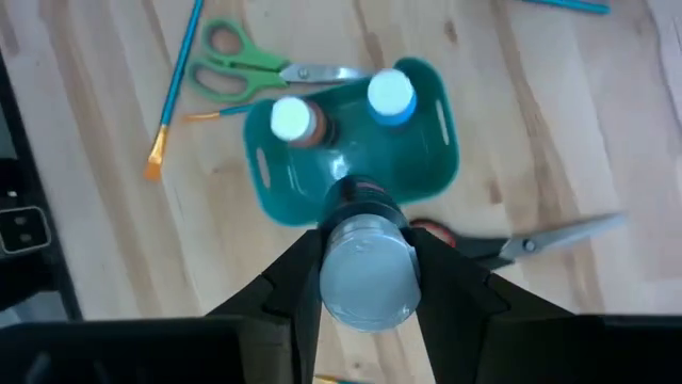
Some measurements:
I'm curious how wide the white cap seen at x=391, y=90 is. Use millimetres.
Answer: 26 mm.
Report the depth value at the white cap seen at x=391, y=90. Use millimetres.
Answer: 207 mm.
